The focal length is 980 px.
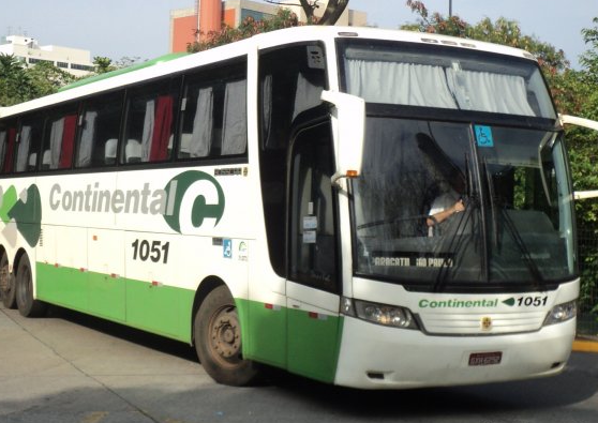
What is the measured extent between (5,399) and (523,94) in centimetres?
554

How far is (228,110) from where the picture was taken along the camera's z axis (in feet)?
32.8

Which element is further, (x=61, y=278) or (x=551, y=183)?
(x=61, y=278)

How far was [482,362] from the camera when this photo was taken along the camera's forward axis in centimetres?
815

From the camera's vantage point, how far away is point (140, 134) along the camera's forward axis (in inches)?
464

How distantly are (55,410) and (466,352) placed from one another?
3615 mm

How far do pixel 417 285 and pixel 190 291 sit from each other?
11.1ft

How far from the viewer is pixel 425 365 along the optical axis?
7.94 m

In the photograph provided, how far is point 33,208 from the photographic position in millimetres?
15128

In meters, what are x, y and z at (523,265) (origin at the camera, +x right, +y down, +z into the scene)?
(1.92, 0.46, 8.39)

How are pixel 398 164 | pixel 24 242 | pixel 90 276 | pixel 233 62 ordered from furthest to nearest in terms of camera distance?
pixel 24 242
pixel 90 276
pixel 233 62
pixel 398 164

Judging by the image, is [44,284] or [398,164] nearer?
[398,164]

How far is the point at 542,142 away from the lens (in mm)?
8852

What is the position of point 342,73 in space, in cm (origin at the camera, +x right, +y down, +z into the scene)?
(37, -118, 834)

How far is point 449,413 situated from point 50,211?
25.4 feet

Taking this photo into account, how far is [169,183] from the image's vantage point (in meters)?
11.0

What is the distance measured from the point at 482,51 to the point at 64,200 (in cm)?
712

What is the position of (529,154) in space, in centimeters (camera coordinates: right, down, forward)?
(206, -51, 872)

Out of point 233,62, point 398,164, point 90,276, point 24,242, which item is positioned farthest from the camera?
point 24,242

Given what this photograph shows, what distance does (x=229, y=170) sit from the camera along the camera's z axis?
976cm

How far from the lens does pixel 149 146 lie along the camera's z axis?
11535 mm

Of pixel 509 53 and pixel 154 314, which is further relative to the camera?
pixel 154 314

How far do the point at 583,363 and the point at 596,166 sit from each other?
345cm
